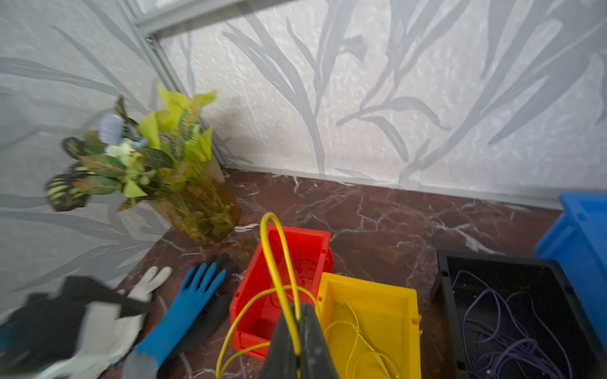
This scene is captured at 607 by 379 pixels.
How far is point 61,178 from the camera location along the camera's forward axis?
1.191 ft

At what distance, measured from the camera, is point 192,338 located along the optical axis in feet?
1.170

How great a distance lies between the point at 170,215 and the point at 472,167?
0.623 meters

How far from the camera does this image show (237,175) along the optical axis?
673 mm

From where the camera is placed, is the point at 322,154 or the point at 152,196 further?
the point at 322,154

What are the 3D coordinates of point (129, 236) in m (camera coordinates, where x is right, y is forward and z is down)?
(-0.447, 0.568, 0.114)

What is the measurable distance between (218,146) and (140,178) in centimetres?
37.7

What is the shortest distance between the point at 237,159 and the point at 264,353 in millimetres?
558

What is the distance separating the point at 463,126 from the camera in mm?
383

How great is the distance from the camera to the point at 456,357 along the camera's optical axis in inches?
8.40

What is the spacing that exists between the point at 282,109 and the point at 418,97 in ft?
0.956

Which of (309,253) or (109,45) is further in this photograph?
(109,45)

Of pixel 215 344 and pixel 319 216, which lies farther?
pixel 319 216

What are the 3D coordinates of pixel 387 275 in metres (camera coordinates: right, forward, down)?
(0.154, 0.360, 0.133)

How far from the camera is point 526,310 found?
0.276 metres

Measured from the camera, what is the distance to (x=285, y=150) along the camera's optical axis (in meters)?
0.609

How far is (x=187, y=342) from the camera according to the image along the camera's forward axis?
352mm

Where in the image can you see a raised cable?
(270,215)
